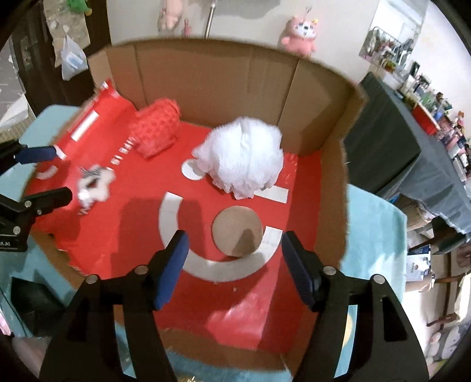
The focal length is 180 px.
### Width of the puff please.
8.7 centimeters

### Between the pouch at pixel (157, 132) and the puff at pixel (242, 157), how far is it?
11.3 centimeters

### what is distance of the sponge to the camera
18.2 centimeters

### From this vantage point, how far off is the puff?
17.1 centimeters

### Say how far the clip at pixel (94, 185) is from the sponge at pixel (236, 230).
18.7 centimeters

